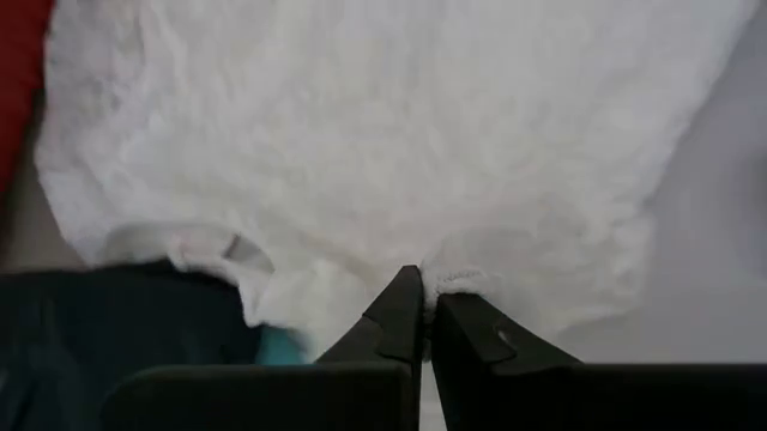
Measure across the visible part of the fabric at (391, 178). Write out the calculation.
Actual size: about 52.3 cm
Edges: (41, 178), (658, 178)
Apparent size = 658 - 41 = 617 px
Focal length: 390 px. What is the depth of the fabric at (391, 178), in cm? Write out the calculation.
Distance from the camera = focal length * actual size / apparent size = 390 * 52.3 / 617 = 33.1 cm
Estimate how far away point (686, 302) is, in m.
0.254
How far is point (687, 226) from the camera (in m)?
0.263
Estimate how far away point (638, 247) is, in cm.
26.4
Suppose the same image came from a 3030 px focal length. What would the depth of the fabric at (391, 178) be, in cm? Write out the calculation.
Distance from the camera = focal length * actual size / apparent size = 3030 * 52.3 / 617 = 256.8 cm
